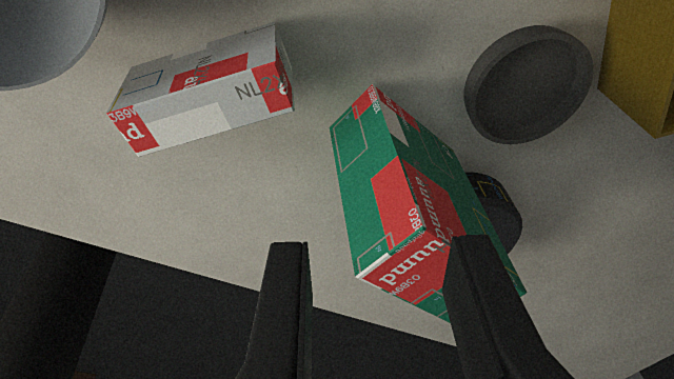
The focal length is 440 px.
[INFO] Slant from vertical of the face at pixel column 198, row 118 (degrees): 90
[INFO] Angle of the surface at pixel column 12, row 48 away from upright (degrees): 31
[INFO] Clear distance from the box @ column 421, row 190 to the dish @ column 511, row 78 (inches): 1
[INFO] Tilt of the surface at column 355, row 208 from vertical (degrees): 0
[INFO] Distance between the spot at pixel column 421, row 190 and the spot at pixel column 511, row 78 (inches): 5
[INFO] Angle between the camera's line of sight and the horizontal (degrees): 48
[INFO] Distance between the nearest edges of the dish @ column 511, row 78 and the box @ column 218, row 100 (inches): 4
